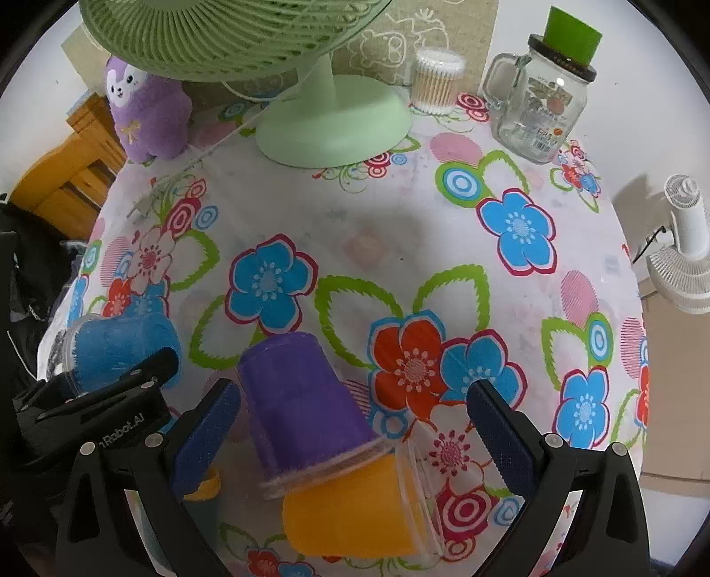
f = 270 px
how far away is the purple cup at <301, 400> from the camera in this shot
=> Approx. 12.5 centimetres
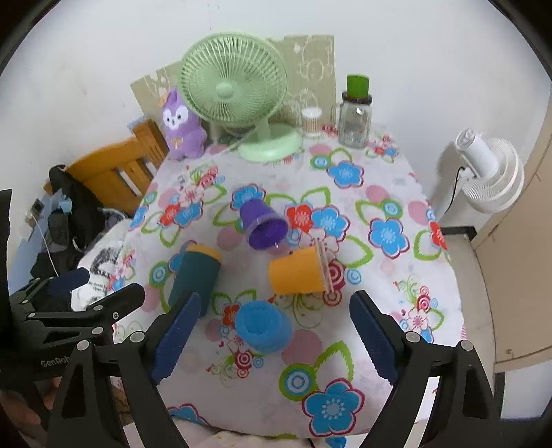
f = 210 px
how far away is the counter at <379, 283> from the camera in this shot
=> Approx. 30.2 centimetres
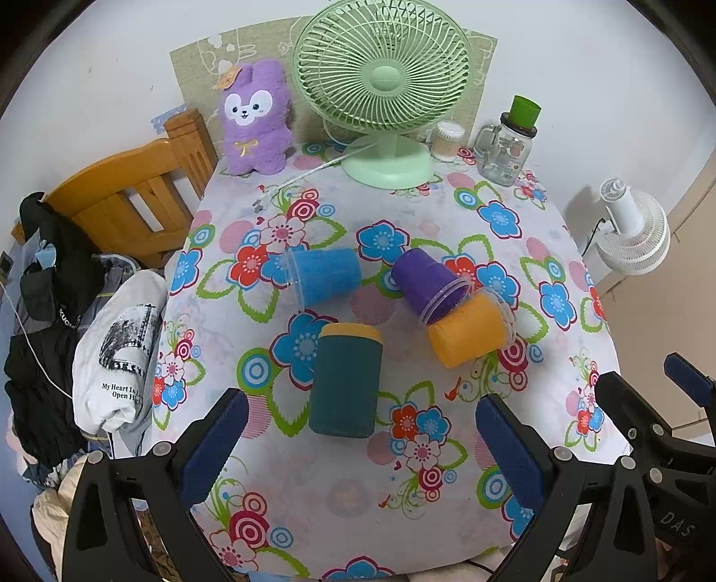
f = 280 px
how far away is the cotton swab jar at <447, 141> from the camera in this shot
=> Approx. 43.9 centimetres
